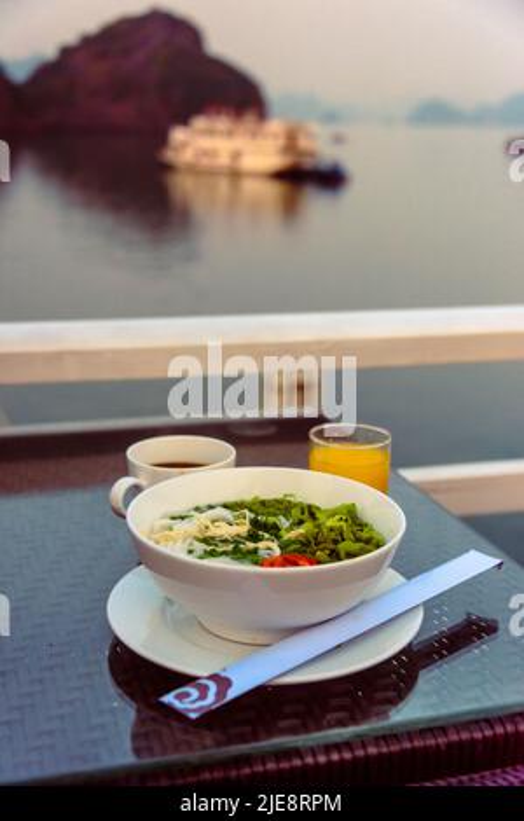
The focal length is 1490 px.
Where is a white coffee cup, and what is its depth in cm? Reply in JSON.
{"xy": [165, 455], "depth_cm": 118.5}
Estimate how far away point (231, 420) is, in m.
1.459
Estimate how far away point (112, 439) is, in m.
1.395
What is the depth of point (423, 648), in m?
0.949
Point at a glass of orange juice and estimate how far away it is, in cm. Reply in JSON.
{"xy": [351, 453], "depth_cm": 117.6}
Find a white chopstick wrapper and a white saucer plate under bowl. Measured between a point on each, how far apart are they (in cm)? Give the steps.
White chopstick wrapper: at (322, 638), depth ≈ 92.0 cm
White saucer plate under bowl: at (212, 654), depth ≈ 92.0 cm
Offset across the image ≈ 6.9 cm
Depth offset = 92.0 - 92.0 = 0.0 cm
Distance = √(offset across the image² + depth offset²) = √(6.9² + 0.0²) = 6.9 cm
